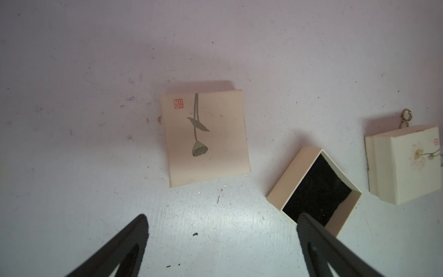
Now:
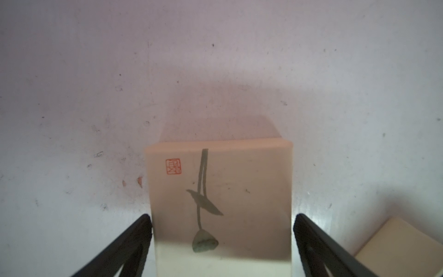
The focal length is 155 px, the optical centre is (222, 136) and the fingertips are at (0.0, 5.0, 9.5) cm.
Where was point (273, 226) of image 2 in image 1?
[238, 136]
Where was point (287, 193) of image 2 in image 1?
[242, 116]
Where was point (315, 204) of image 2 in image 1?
[265, 138]
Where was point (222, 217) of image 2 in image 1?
[209, 132]
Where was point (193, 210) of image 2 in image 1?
[191, 129]
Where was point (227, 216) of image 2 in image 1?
[212, 131]
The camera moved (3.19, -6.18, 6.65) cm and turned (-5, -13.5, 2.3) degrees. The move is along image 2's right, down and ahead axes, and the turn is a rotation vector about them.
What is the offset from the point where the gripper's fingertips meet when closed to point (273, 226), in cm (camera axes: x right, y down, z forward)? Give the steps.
Same point in image 1: (238, 136)
Lens distortion: small
Without the rotation = (238, 136) rotated by (5, 13.5, -2.3) degrees = (276, 121)
Shift in y = 121 − 226 = -105 px
Pixels from centre = 121 − 136 = -15 px
Depth = (focal length × move down − pixels from centre × move ahead) / shift = (155 × (-6.18) − (-15) × 6.65) / (-105) = (-957.9 − (-99.75)) / (-105) = -858.15 / (-105) = 8.2 cm
Right of the camera ≈ 2.7 cm
Down from the camera ≈ 4.4 cm
From the fingertips = (right, down, depth) − fingertips = (2.7, 4.4, 8.2) − (0.0, 5.0, 9.5) = (2.7, -0.6, -1.3) cm
Between the fingers? maybe
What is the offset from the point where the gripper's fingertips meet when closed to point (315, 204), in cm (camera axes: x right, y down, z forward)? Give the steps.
Same point in image 1: (265, 138)
Lens distortion: small
Without the rotation = (265, 138) rotated by (5, 13.5, -2.3) degrees = (308, 121)
Shift in y = 121 − 204 = -83 px
Pixels from centre = 121 − 136 = -15 px
Depth = (focal length × move down − pixels from centre × move ahead) / shift = (155 × (-6.18) − (-15) × 6.65) / (-83) = (-957.9 − (-99.75)) / (-83) = -858.15 / (-83) = 10.3 cm
Right of the camera ≈ 6.2 cm
Down from the camera ≈ 4.2 cm
From the fingertips = (right, down, depth) − fingertips = (6.2, 4.2, 10.3) − (0.0, 5.0, 9.5) = (6.2, -0.8, 0.8) cm
Between the fingers? no
